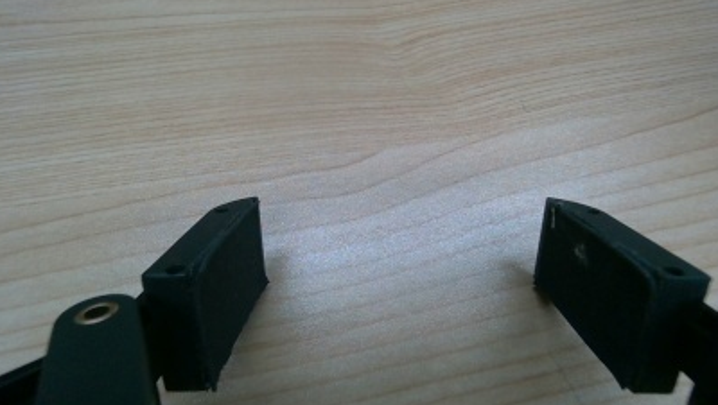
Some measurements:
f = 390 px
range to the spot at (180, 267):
6.2 centimeters
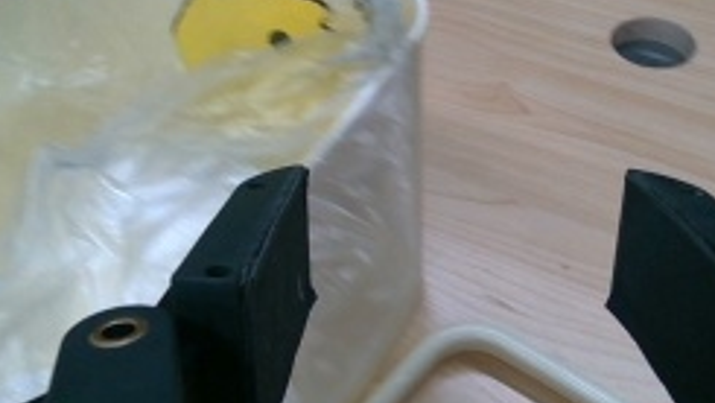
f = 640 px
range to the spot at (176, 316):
7.2 centimeters
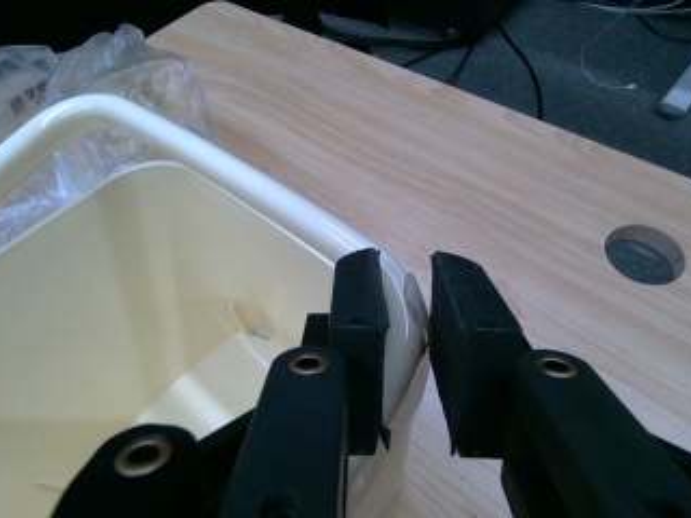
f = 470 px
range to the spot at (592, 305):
29.1 centimeters
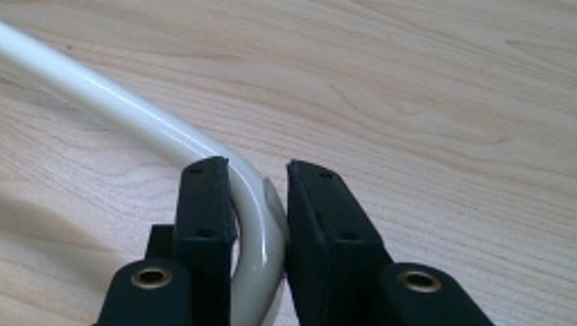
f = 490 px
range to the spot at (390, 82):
23.3 centimeters
